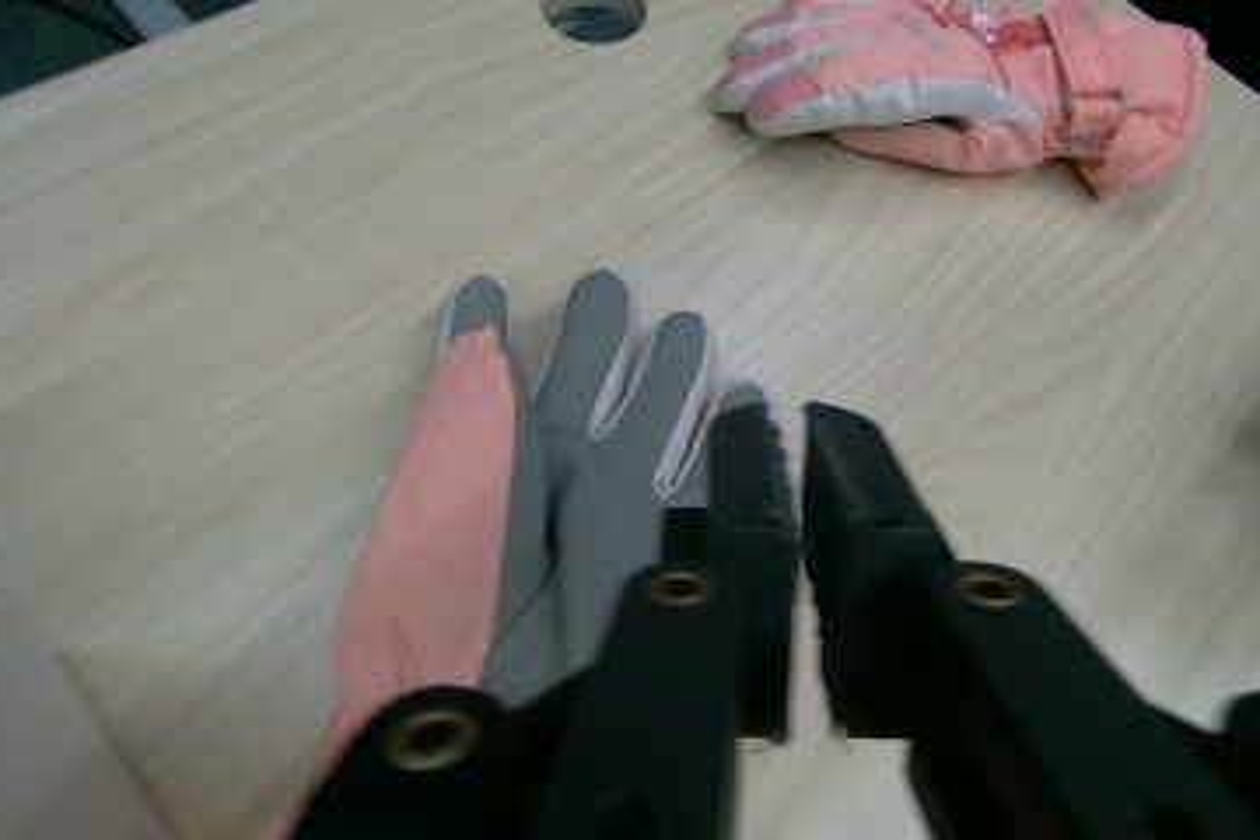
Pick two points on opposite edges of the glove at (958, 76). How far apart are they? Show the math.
Physical size ≈ 19.9 cm
Edges: (733, 42), (1197, 114)
Size in the image = √((1197 - 733)² + (114 - 42)²) = 470 px
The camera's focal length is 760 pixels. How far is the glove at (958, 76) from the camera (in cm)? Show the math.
Distance from the camera = focal length · physical size / size in the image = 760 · 19.9 / 470 = 32.2 cm
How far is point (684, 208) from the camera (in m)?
0.313
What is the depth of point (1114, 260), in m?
0.335
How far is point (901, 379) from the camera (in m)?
0.292
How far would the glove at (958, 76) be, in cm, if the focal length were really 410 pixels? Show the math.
Distance from the camera = focal length · physical size / size in the image = 410 · 19.9 / 470 = 17.4 cm
